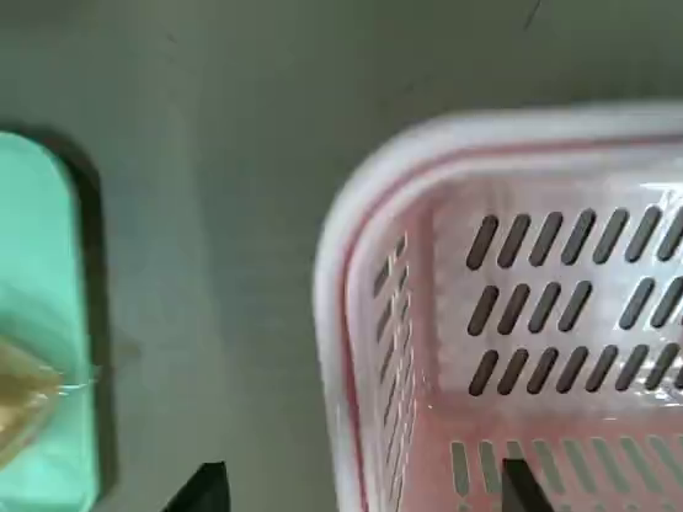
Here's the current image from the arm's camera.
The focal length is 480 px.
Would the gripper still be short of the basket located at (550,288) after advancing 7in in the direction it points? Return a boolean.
False
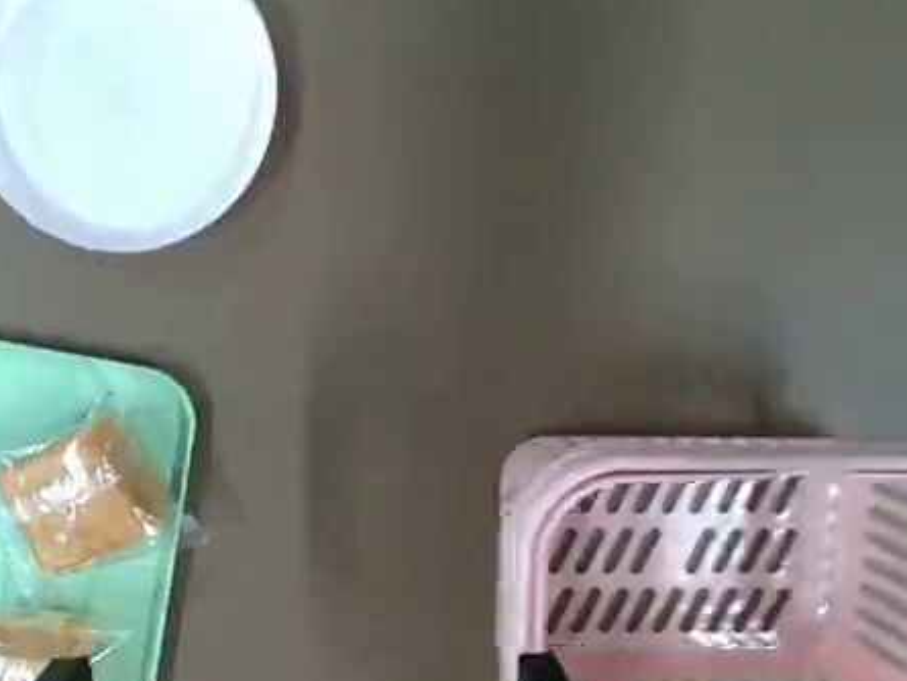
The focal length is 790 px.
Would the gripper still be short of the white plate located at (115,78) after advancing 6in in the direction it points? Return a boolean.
True
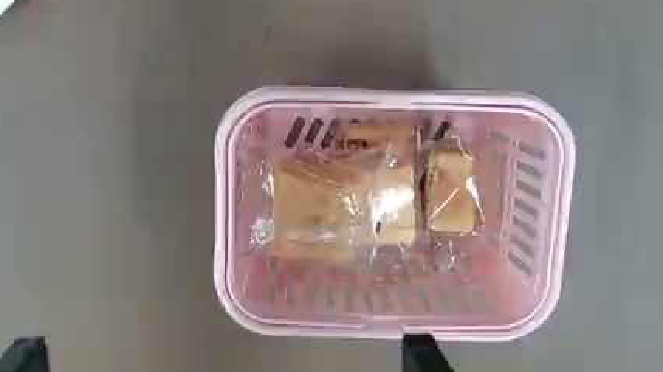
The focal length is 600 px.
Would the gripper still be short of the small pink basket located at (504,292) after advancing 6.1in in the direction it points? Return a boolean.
True
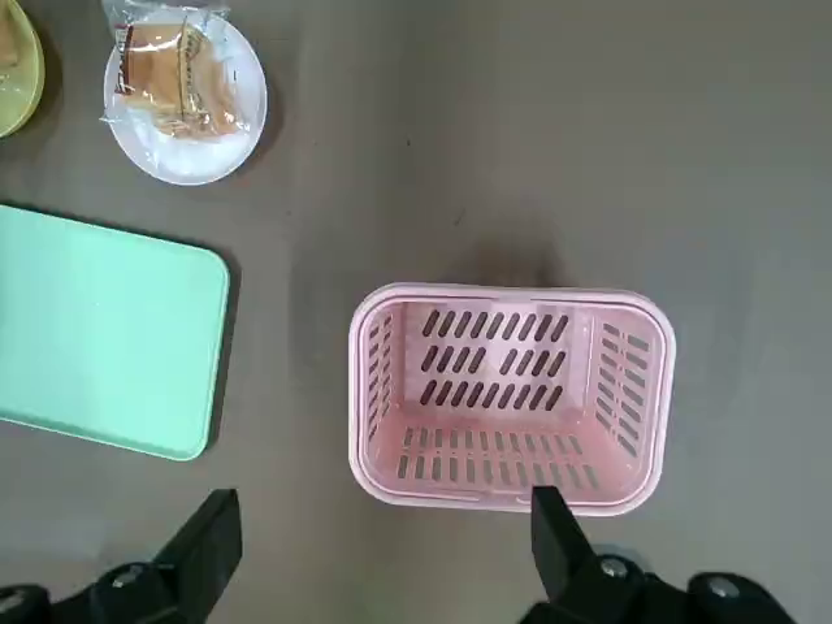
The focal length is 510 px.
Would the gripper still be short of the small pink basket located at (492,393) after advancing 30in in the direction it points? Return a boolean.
False
